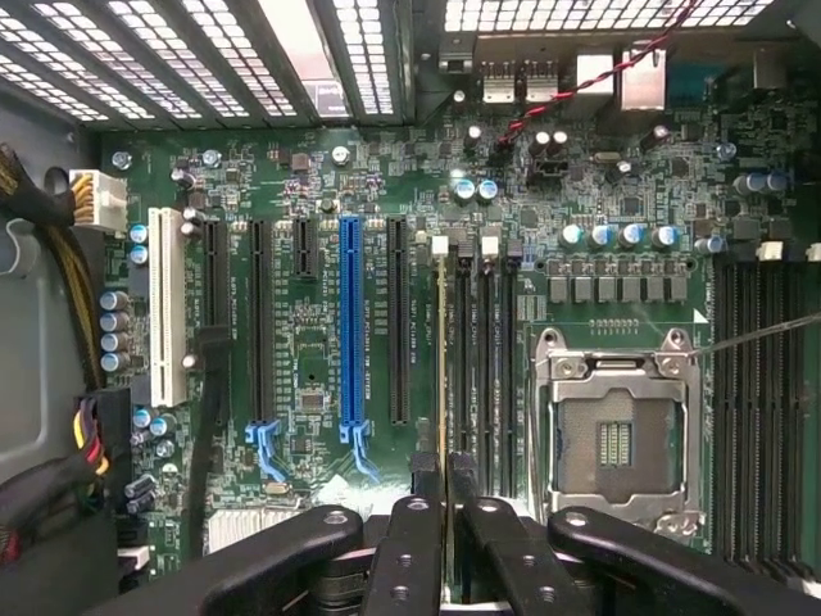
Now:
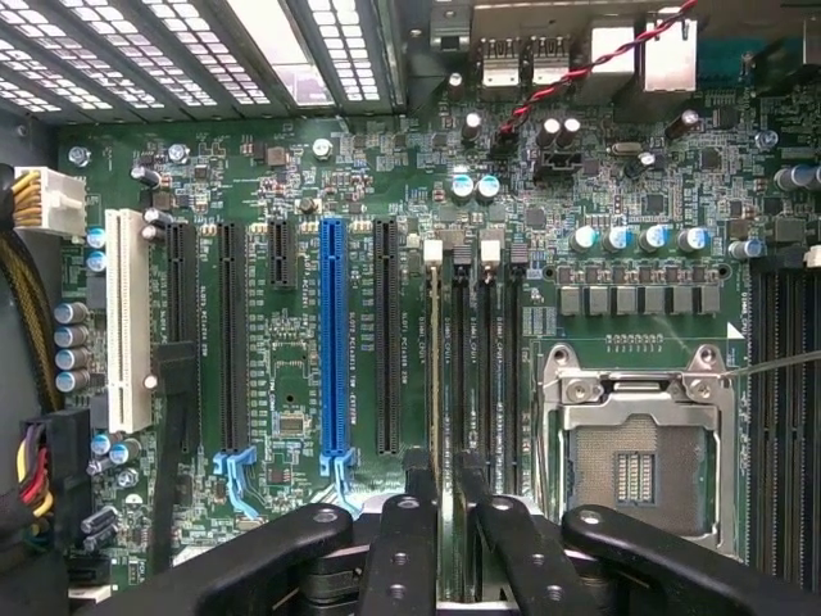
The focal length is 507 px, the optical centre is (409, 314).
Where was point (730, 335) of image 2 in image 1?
[696, 320]
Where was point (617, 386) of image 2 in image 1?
[599, 364]
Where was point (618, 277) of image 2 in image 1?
[600, 269]
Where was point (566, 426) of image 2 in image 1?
[555, 399]
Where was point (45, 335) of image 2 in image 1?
[92, 320]
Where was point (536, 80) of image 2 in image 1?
[529, 98]
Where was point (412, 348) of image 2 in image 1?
[420, 331]
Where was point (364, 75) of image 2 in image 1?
[382, 90]
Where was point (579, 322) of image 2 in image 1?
[566, 309]
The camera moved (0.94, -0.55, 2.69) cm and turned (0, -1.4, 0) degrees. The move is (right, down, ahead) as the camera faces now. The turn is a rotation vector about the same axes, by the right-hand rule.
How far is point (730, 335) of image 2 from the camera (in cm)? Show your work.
Match in image 1: (696, 320)
Lens distortion: small
Corrected for the turn = (696, 320) rotated by (0, 1.4, 0) degrees = (713, 320)
Shift in x = 713 - 730 = -17 px
Pixels from centre = 713 - 409 = 304 px
Depth = (focal length * move right - pixels from centre * move ahead) / shift = (507 * 0.94 - 304 * 2.69) / (-17) = (476.58 - 817.76) / (-17) = -341.18 / (-17) = 20.1 cm
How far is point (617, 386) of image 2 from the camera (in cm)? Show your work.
Match in image 1: (599, 364)
Lens distortion: small
Corrected for the turn = (599, 364) rotated by (0, 1.4, 0) degrees = (613, 364)
Shift in y = 364 - 386 = -22 px
Pixels from centre = 364 - 314 = 50 px
Depth = (focal length * move down - pixels from centre * move ahead) / shift = (507 * (-0.55) - 50 * 2.69) / (-22) = (-278.85 - 134.5) / (-22) = -413.35 / (-22) = 18.8 cm
